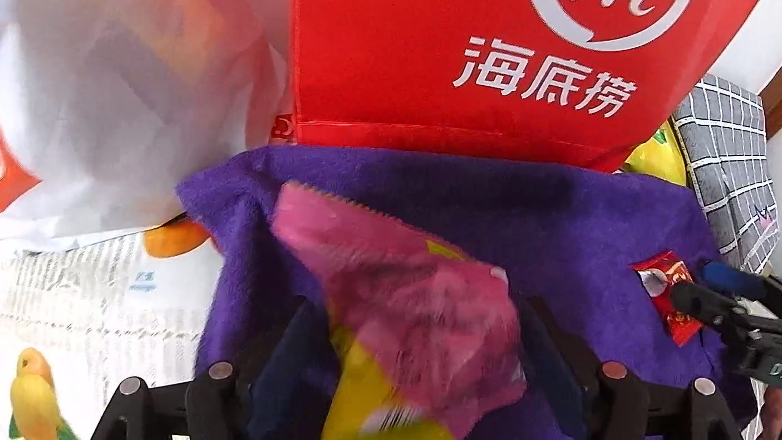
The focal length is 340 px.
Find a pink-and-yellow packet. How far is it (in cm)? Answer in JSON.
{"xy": [406, 326], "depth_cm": 9.5}
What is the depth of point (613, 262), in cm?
20.2
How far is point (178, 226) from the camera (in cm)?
15.0
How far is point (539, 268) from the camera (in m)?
0.186
